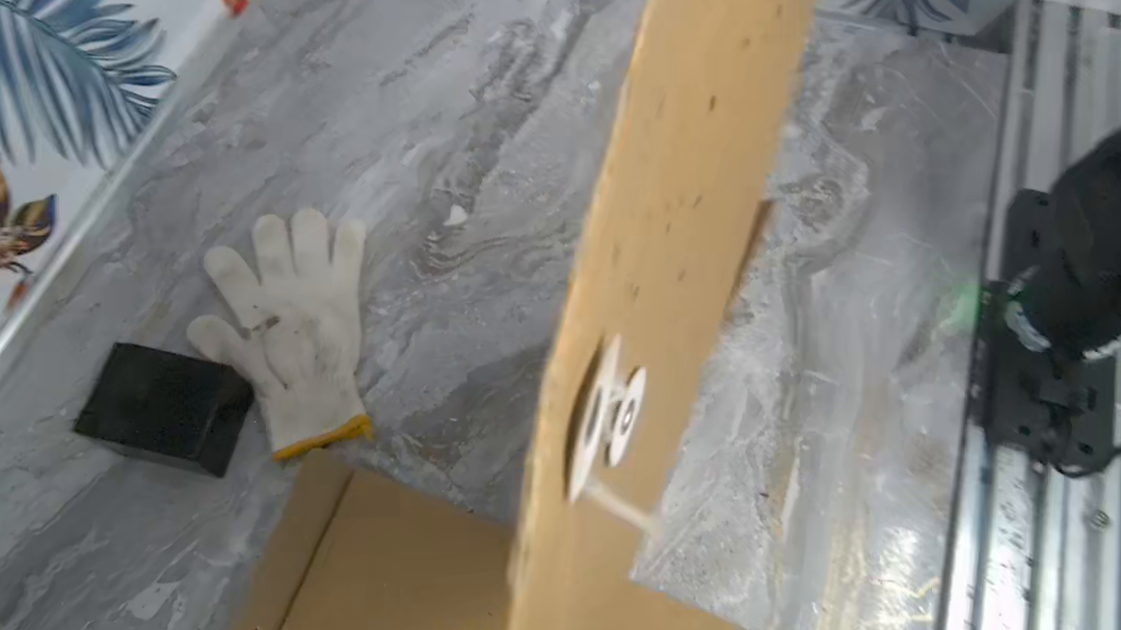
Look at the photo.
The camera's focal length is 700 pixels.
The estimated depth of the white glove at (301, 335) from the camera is 54.9 cm.
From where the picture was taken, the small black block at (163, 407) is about 50.0 cm away.
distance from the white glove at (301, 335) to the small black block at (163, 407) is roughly 11.0 cm
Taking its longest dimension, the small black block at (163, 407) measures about 11.2 cm.
